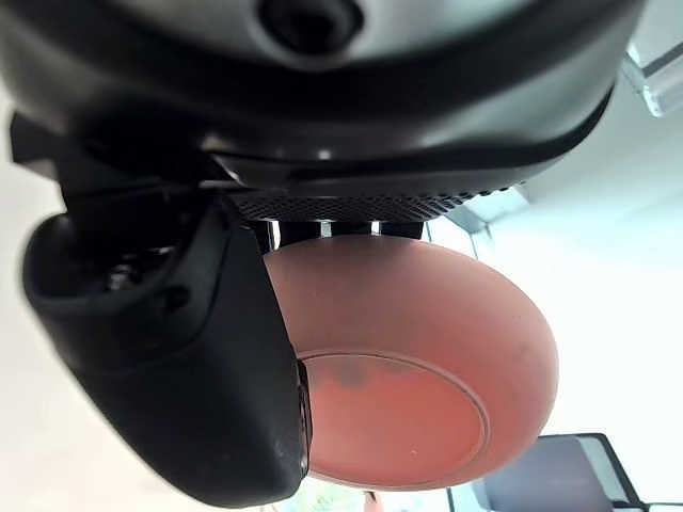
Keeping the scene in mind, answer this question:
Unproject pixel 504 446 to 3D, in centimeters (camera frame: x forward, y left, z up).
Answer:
(12.4, -6.3, -6.9)

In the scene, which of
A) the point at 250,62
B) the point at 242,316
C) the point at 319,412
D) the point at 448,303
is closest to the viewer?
the point at 250,62

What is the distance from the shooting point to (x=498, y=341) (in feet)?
0.357

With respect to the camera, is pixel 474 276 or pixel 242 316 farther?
pixel 474 276

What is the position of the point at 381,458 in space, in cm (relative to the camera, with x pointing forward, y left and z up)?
(15.5, -2.0, -9.2)

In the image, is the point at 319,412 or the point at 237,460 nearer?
the point at 237,460

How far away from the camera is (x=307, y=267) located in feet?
0.363

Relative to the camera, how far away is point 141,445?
0.061 m

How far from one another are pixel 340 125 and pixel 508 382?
10.3 centimetres

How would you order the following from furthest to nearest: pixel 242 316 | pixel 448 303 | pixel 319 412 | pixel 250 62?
pixel 319 412
pixel 448 303
pixel 242 316
pixel 250 62

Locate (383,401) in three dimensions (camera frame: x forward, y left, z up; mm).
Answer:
(139, -18, -58)

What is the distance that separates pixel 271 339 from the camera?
74 millimetres

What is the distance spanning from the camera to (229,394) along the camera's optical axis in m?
0.061

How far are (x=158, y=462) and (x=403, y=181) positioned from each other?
73 mm

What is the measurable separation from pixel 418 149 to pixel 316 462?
159 mm

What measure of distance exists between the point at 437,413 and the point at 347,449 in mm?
51

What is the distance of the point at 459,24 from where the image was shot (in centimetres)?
4.3

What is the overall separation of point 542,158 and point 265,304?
0.206ft

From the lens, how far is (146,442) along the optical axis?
0.200 feet

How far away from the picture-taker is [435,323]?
4.12 inches

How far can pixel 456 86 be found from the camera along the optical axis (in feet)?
0.159

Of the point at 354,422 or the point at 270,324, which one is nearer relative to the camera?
the point at 270,324

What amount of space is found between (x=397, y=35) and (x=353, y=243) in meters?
0.075
